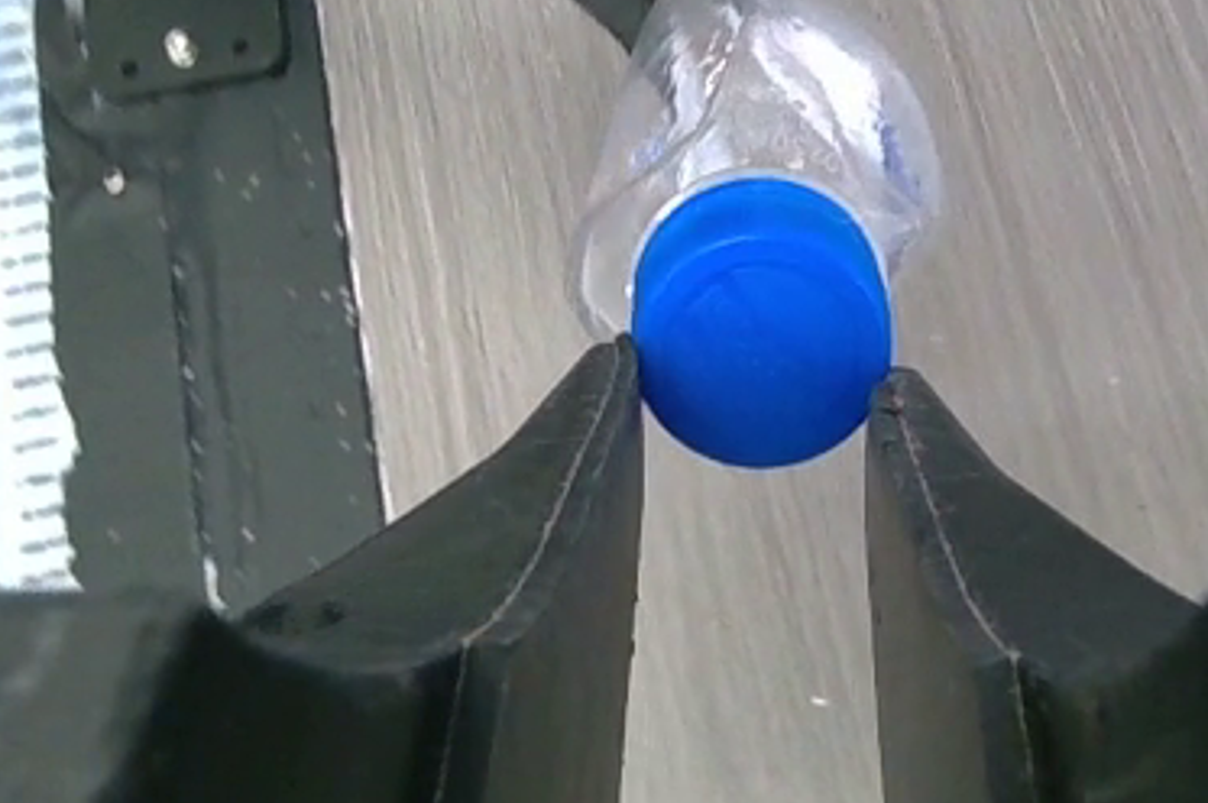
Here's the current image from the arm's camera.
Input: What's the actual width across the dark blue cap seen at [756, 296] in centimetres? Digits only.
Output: 2.8
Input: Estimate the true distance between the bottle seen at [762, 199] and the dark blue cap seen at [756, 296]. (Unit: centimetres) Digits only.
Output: 1.3
